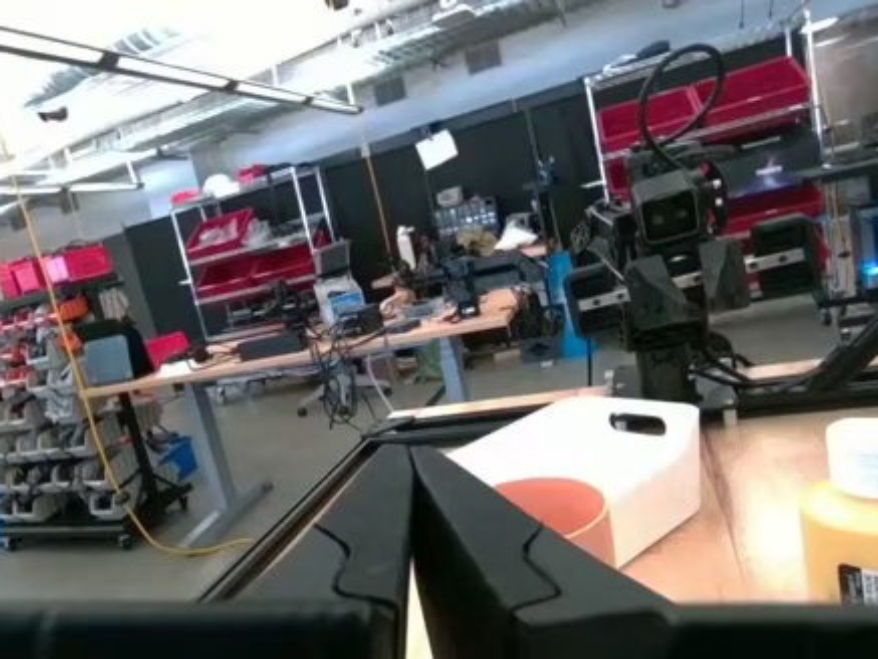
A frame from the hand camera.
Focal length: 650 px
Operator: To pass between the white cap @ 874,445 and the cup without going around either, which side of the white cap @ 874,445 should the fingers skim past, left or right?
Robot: Left.
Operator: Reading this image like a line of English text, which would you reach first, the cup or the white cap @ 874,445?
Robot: The cup.
